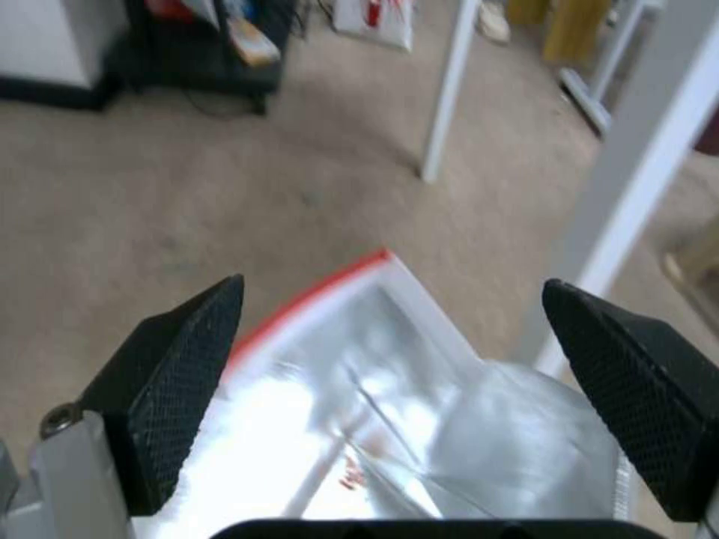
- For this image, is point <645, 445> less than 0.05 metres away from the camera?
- No.
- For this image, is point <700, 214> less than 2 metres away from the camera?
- Yes.
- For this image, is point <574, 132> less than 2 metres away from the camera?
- Yes.
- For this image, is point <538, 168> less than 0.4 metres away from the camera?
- No.
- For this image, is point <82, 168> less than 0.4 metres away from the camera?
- No.
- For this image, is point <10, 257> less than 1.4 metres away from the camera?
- Yes.
